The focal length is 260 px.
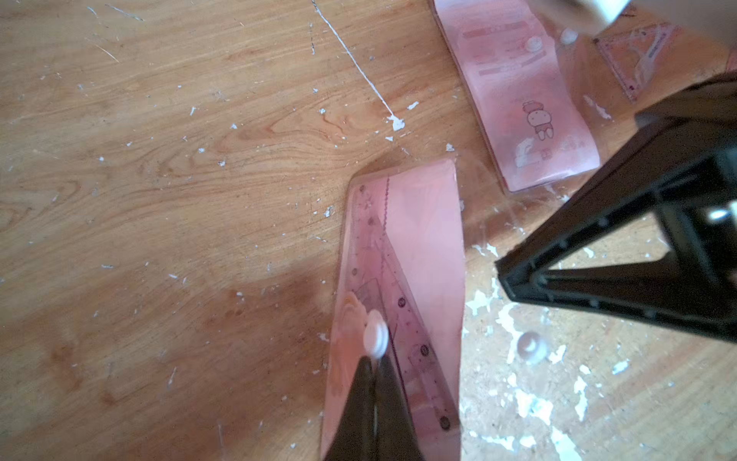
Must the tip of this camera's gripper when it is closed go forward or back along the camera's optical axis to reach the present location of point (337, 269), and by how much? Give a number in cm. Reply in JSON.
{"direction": "forward", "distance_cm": 7.1}

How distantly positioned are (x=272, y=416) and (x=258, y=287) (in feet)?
0.220

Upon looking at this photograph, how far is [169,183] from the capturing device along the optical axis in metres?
0.173

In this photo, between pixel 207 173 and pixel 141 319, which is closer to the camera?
pixel 141 319

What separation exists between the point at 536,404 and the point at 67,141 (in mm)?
344

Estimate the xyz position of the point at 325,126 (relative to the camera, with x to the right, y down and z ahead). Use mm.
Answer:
(-35, -68, 192)

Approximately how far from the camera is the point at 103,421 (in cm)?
13.8

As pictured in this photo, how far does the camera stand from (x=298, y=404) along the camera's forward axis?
146 mm

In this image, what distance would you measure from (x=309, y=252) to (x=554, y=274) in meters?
0.132

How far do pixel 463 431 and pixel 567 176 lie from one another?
0.590 feet

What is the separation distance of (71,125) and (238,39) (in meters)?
0.129

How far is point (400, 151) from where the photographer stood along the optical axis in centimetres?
19.2

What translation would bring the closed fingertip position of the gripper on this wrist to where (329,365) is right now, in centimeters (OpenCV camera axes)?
(-2.5, 2.7, 5.6)

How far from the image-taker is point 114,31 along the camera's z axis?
0.201 m

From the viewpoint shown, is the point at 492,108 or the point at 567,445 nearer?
the point at 567,445

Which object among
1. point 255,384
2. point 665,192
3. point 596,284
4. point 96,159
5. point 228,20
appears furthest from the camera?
point 228,20

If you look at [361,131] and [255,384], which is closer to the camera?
[255,384]

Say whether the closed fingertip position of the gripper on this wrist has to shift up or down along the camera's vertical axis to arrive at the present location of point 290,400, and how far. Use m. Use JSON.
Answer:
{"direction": "down", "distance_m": 0.044}

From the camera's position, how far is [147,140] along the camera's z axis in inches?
7.09

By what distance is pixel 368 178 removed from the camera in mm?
181

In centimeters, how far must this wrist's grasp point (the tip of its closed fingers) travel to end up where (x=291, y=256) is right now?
9.3

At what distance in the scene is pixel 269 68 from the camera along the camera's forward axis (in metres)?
0.201

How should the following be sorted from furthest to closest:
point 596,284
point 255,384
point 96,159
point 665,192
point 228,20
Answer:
point 228,20
point 96,159
point 255,384
point 596,284
point 665,192

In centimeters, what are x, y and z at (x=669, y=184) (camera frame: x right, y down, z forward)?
(9.5, -1.2, 8.2)

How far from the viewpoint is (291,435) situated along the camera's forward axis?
0.143 meters

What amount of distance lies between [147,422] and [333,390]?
0.101 m

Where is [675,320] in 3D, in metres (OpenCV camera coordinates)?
(0.108, 0.033, 0.092)
